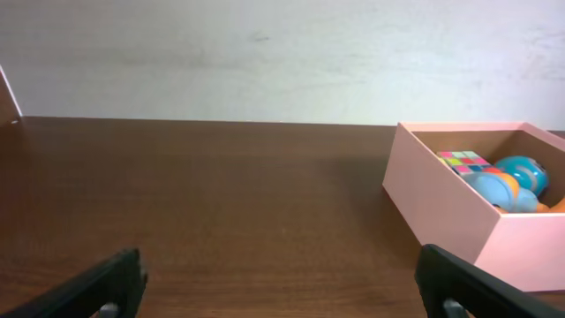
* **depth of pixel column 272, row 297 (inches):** 10.4
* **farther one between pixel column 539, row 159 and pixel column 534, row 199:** pixel column 539, row 159
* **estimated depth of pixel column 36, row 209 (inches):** 14.0
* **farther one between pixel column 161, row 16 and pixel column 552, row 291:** pixel column 161, row 16
